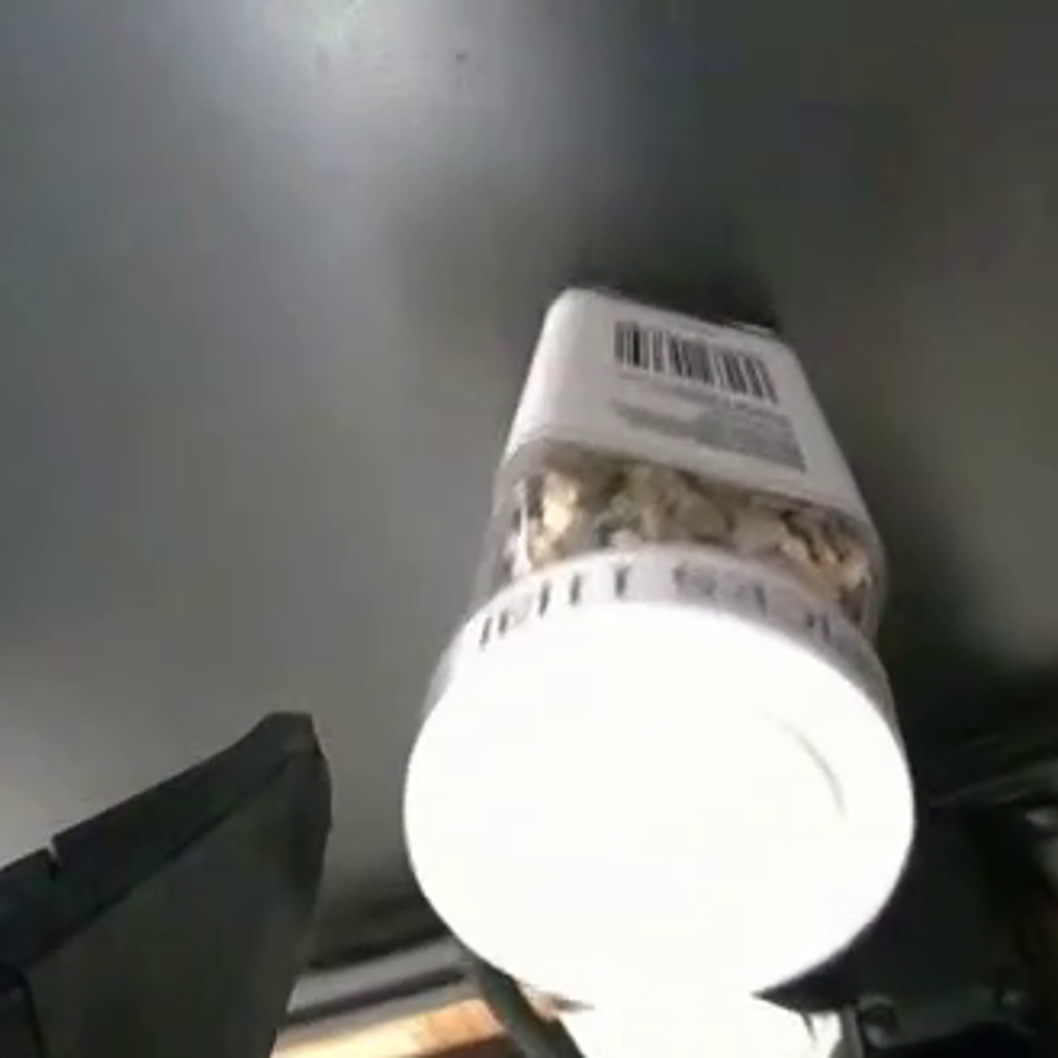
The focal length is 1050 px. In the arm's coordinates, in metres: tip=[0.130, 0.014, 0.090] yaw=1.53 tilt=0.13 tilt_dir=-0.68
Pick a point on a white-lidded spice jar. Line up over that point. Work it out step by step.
White-lidded spice jar: pixel (660, 738)
Where the gripper would land: (700, 766)
Error right in the image ≈ -0.004 m
Error up in the image ≈ 0.017 m
Image right, in the arm's axes = (cos(yaw), sin(yaw)) = (cos(1.53), sin(1.53)) = (0.041, 0.999)
Image up, in the arm's axes = (-sin(yaw), cos(yaw)) = (-0.999, 0.041)
Move = error right × image right + error up × image up = -0.004 × (0.041, 0.999) + 0.017 × (-0.999, 0.041) = (-0.017, -0.003) m
Target = tip + move = (0.130, 0.014) + (-0.017, -0.003) = (0.113, 0.011) m
Distance to move = √((-0.017)² + (-0.003)²) = 0.017 m
Lined up to begin with (within 0.02 m)? 0.017 < 0.02, so yes
